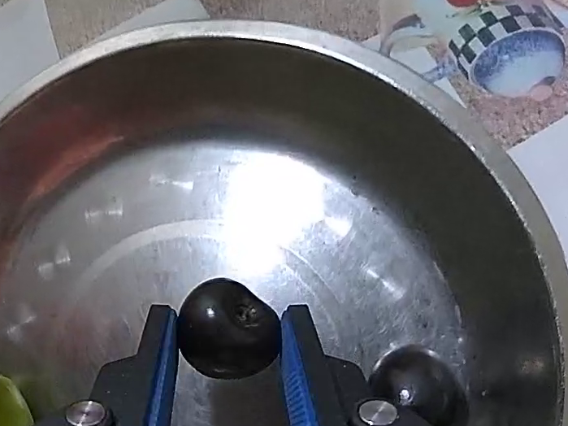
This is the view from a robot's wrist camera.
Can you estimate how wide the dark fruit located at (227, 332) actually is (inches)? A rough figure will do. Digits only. 1
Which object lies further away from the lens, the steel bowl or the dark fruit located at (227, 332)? steel bowl
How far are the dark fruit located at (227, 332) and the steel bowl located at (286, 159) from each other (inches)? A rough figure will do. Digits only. 3
